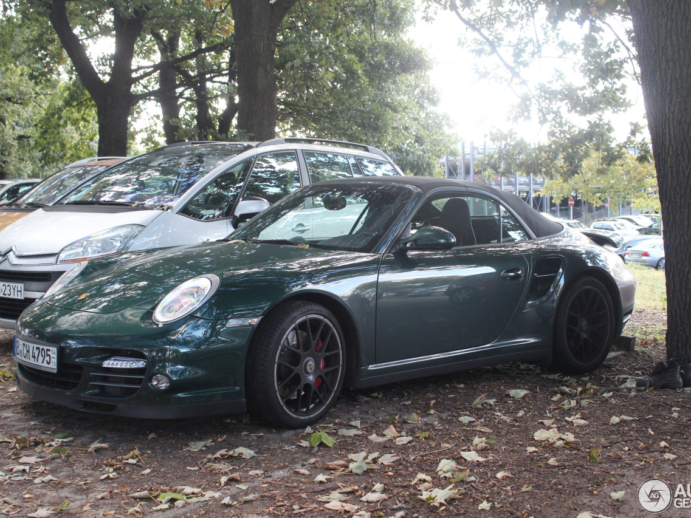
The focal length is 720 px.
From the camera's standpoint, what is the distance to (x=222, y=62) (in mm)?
20916

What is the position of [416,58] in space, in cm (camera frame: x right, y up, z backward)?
(262, 740, -2651)

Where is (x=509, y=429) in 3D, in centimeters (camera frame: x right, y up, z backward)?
(95, -99, -419)

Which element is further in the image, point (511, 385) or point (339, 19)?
point (339, 19)

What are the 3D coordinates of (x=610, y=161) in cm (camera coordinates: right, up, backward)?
(475, 174, -1291)

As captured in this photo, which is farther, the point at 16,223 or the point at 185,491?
the point at 16,223

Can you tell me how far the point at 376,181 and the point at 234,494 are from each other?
2.59m

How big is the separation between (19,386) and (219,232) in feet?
8.92

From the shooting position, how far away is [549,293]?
530 cm

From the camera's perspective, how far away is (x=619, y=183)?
51.3 meters

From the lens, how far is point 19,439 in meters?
3.79

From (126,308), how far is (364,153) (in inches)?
192

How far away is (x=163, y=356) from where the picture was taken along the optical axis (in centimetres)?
363

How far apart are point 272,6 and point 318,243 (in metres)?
8.18

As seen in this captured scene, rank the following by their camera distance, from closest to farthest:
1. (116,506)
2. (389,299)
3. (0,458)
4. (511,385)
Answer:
(116,506)
(0,458)
(389,299)
(511,385)

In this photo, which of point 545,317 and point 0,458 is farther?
point 545,317

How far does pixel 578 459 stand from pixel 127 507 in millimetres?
2211

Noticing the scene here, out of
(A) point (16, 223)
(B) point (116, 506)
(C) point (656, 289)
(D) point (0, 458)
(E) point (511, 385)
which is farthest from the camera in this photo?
(C) point (656, 289)

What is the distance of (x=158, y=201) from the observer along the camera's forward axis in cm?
662

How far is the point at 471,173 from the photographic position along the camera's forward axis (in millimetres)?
60930

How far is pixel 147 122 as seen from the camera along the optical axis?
26.4 meters

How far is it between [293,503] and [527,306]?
264 centimetres

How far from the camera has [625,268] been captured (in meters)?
6.21
